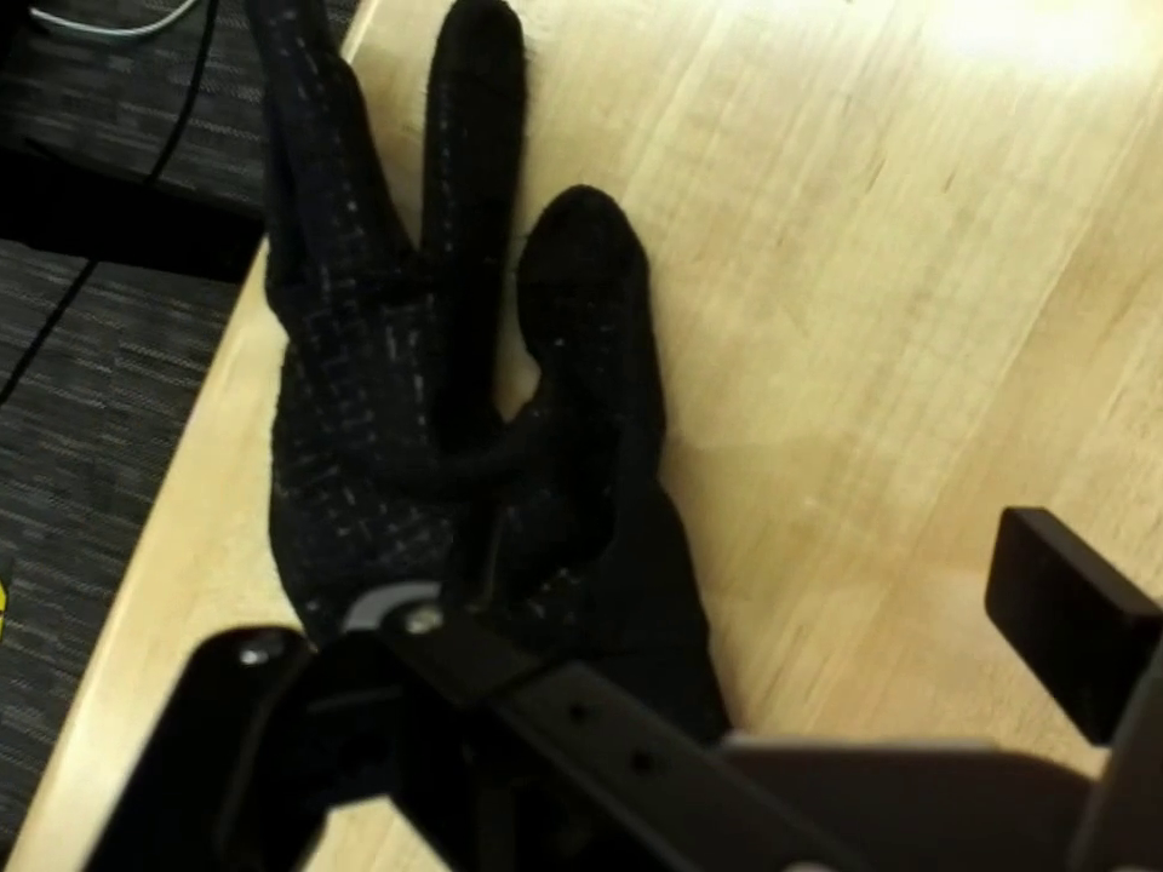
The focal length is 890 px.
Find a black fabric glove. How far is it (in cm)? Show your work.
Position in the image: (397, 428)
Edges: (279, 405), (653, 339)
Apparent size = sqrt((653 - 279)^2 + (405 - 339)^2) = 380 px
True size ≈ 8.7 cm
Distance = focal length * true size / apparent size = 890 * 8.7 / 380 = 20.4 cm
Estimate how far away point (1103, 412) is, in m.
0.20
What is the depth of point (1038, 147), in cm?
19.8
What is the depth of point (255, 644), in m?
0.10
